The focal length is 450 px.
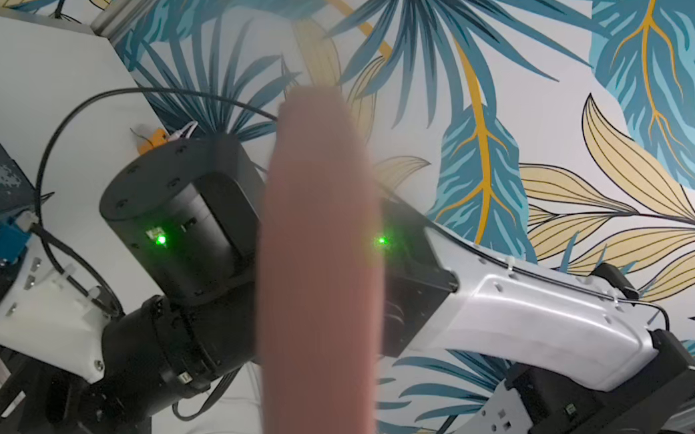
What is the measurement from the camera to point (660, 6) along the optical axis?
2.098 feet

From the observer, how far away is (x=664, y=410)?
1.153 ft

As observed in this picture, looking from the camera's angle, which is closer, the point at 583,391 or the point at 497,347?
the point at 497,347

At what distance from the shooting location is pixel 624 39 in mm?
654

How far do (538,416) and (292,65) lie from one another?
57.5 centimetres

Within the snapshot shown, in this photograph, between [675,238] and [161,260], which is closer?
[161,260]

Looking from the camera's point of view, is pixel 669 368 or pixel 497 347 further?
pixel 669 368

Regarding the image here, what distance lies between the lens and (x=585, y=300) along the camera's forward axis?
320 mm

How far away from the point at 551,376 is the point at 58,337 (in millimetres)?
364

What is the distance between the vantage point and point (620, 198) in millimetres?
703

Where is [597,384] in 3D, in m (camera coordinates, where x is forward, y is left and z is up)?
(0.353, -0.184, -0.117)

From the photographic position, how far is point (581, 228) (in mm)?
722

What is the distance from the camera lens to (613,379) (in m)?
0.35

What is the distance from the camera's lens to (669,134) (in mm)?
674

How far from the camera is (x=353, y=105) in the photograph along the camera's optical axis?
0.73 meters

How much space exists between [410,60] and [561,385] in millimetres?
485

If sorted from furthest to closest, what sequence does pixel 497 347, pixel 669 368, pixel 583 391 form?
pixel 583 391, pixel 669 368, pixel 497 347

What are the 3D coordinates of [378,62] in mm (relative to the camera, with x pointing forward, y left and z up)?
(711, -45, 227)

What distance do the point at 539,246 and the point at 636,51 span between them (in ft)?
0.93

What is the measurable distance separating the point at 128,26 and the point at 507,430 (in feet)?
2.59

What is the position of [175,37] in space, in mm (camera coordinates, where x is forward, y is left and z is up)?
(751, 301, 292)

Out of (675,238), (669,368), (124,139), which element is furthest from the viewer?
(675,238)

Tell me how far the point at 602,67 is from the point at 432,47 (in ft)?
0.77
